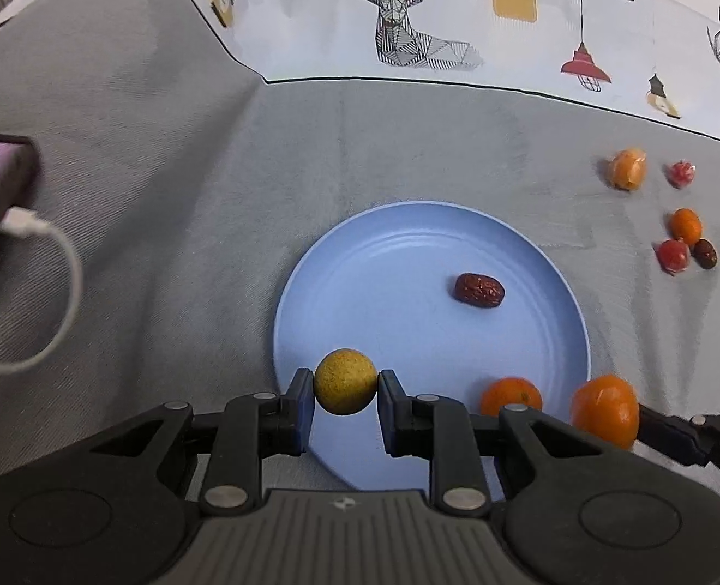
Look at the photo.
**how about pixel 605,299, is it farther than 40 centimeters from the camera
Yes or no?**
no

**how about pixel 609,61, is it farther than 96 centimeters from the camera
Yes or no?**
no

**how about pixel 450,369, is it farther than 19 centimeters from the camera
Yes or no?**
yes

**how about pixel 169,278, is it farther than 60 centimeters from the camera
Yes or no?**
no

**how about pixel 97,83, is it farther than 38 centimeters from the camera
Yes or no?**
no

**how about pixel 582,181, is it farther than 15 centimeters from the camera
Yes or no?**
yes

